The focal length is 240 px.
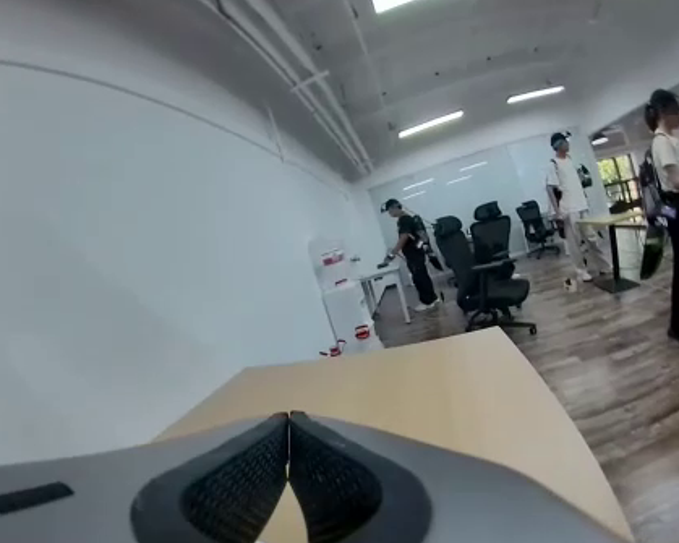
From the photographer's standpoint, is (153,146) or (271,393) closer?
(271,393)

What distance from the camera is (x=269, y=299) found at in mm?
1300

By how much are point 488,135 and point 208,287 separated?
528.0 cm

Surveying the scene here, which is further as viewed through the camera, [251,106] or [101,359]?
[251,106]

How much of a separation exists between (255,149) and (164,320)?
141.1cm

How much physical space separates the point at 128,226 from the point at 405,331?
2.630 m

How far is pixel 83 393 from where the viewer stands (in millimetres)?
365

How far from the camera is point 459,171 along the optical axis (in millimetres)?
4310

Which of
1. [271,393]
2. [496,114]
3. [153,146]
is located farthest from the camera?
[496,114]

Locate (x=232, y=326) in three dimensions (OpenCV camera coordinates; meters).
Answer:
(-0.461, 0.239, 0.974)

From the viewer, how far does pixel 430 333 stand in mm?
2437

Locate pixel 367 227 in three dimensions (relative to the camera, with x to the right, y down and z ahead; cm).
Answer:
(53.2, -83.3, 469.7)

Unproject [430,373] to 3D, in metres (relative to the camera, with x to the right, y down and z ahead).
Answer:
(0.234, 0.251, 0.582)

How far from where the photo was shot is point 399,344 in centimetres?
239.1

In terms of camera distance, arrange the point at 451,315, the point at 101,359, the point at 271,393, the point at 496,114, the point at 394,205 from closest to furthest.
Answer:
the point at 101,359 → the point at 271,393 → the point at 451,315 → the point at 394,205 → the point at 496,114

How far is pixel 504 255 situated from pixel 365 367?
209.4cm

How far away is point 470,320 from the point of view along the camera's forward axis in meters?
2.264

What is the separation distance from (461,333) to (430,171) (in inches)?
130.81

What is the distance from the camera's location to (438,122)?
3617 mm

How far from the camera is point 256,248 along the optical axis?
51.69 inches

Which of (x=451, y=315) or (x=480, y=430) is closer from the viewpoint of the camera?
(x=480, y=430)

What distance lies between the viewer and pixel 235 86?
1581mm

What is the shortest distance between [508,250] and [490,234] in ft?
0.856
